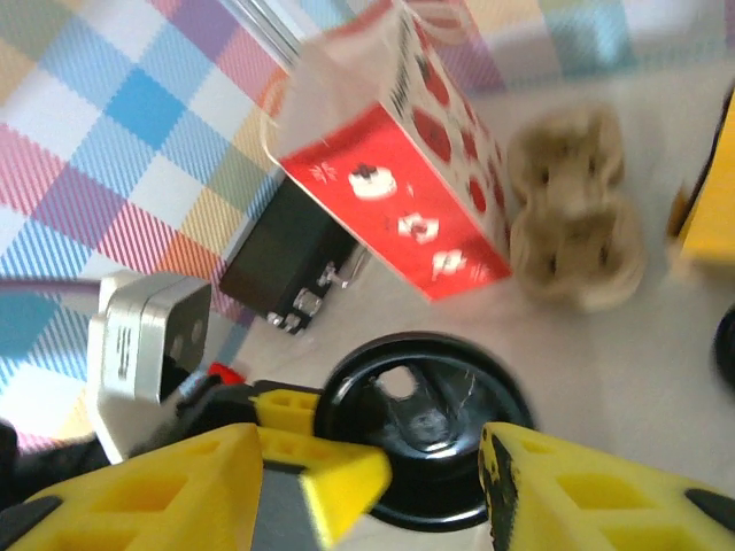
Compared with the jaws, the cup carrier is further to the right in the image.
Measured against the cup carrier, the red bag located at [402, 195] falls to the left in the image.
